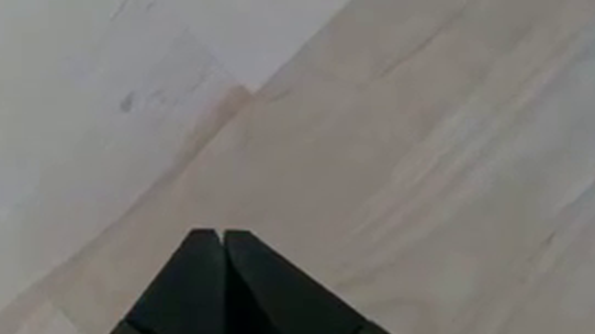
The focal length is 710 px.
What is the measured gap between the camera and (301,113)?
230mm

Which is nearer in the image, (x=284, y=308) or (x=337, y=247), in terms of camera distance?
(x=284, y=308)

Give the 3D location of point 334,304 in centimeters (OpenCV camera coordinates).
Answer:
(0.4, 1.5, 8.1)

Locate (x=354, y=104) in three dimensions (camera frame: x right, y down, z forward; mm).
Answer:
(17, -20, 232)

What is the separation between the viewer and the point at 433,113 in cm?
23.6

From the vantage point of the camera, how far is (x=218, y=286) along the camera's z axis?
8.5 cm

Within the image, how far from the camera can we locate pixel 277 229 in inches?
9.06

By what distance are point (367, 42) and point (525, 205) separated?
7.1 centimetres

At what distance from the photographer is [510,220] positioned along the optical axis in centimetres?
24.1

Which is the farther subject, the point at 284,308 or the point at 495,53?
the point at 495,53

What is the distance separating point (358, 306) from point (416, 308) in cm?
1.8

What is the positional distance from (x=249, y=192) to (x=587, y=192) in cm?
10.5

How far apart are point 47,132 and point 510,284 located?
0.505 ft

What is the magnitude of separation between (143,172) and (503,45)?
12.0cm

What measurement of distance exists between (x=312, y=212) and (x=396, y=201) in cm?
2.6

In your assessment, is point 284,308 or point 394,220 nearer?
point 284,308

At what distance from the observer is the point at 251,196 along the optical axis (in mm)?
228

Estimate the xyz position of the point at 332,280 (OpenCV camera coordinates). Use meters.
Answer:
(0.010, 0.035, 0.233)

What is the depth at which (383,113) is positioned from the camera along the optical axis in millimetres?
234

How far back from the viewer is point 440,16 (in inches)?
9.27

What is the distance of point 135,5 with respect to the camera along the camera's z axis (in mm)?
221
